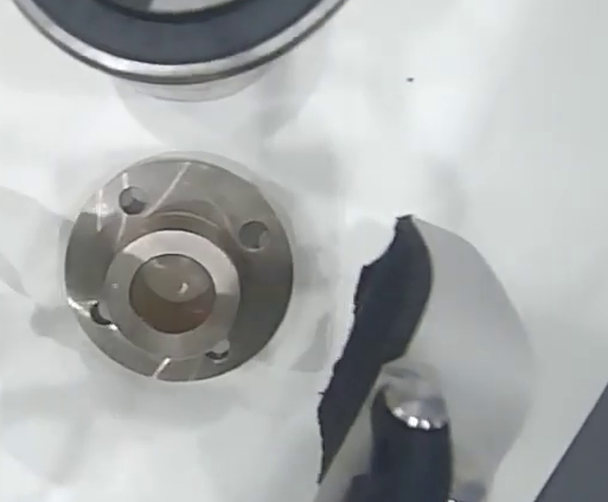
What's the depth of the small round steel flange at (178, 285) in this frame (inches)? Tell me briefly. The distance from the camera to the small round steel flange at (178, 285) is 5.3 in.
Estimate the real-world distance between point (328, 80) and point (524, 277). Report lengths in inches. Tell me briefly. The real-world distance between point (328, 80) and point (524, 277) is approximately 2.7 in.
Find which of point (524, 277) and point (142, 25) lies farther from the camera. Tell me briefly. Checking point (524, 277) against point (142, 25), the farther from the camera turns out to be point (524, 277).
what's the real distance the small round steel flange at (178, 285) to point (219, 52)
Report lengths in inches. Tell me briefly. The Euclidean distance from the small round steel flange at (178, 285) to point (219, 52) measures 3.0 in.
I need to know which of point (219, 52) and point (341, 249) is farther from the camera. Tell me briefly. Of point (219, 52) and point (341, 249), the one farther from the camera is point (341, 249).
Point (308, 395) is how far from the camera (inches)? Tell me briefly. From the viewpoint of this photo, point (308, 395) is 6.2 in away.
Need to know if point (525, 433) is further from the camera than point (328, 80). yes
From point (341, 249), how far is point (308, 395) (inches)? Tell me briefly. Taking depth into account, point (341, 249) and point (308, 395) are 1.6 in apart.
